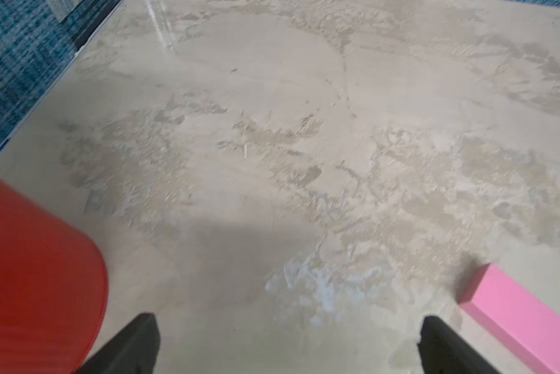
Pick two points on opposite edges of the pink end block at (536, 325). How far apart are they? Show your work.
Real size ≈ 3.0 cm
Edges: (514, 354), (550, 308)
Apparent size = √((550 - 514)² + (354 - 308)²) = 58 px
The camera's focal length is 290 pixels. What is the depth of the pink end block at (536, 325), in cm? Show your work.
Distance from the camera = focal length × real size / apparent size = 290 × 3.0 / 58 = 15.0 cm
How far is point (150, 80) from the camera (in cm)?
25.3
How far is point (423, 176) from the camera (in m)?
0.212
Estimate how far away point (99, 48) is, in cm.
27.4
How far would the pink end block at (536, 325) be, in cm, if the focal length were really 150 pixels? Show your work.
Distance from the camera = focal length × real size / apparent size = 150 × 3.0 / 58 = 7.8 cm
